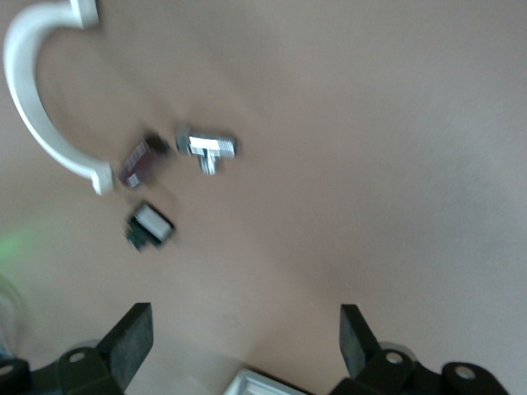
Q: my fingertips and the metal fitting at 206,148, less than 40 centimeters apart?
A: yes
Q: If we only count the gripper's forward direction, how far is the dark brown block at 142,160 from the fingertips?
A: ~16.8 centimeters
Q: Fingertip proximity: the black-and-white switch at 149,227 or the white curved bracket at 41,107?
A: the black-and-white switch
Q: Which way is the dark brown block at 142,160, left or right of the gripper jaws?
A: left
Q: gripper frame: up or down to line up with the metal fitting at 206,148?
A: up
